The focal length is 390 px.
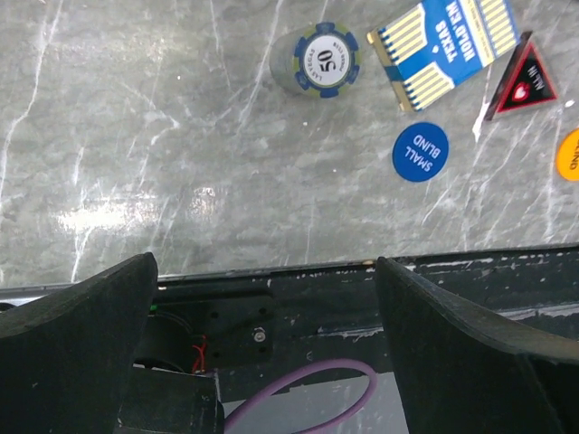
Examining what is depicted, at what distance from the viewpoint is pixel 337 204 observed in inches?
12.70

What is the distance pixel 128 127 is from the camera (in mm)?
267

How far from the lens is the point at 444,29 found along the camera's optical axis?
27.1 cm

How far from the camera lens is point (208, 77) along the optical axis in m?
0.267

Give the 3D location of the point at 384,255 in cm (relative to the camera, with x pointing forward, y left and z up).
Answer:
(35.0, -8.5, -3.4)

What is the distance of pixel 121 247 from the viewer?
0.967 feet

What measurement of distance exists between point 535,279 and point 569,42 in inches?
8.72

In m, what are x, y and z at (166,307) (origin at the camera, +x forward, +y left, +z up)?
(0.307, 0.098, -0.072)

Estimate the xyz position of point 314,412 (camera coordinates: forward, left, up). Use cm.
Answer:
(39.0, -2.5, -19.7)

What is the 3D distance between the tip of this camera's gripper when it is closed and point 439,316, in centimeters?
7.3

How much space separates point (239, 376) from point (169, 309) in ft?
0.327

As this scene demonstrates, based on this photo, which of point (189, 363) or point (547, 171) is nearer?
point (189, 363)

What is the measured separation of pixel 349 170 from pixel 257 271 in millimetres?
114

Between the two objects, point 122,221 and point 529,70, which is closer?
point 122,221

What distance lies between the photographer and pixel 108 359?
108mm

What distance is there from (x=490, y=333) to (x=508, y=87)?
0.299 metres

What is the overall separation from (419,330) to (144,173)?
233 millimetres

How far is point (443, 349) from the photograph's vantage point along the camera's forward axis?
8.9 centimetres

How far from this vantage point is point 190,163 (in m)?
0.284

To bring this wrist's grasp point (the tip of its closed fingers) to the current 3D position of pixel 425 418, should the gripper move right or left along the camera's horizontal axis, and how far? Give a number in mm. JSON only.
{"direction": "right", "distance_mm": 45}

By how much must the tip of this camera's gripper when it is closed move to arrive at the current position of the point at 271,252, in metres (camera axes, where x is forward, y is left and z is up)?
(0.175, 0.005, -0.011)

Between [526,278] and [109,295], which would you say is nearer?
[109,295]

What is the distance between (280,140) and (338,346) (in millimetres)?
200

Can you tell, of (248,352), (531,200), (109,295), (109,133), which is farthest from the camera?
(531,200)

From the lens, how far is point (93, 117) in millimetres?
259

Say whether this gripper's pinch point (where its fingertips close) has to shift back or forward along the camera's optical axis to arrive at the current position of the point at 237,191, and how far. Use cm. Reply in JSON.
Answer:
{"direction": "forward", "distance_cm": 15.1}

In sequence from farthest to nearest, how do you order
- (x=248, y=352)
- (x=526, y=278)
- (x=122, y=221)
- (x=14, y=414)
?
(x=526, y=278)
(x=248, y=352)
(x=122, y=221)
(x=14, y=414)
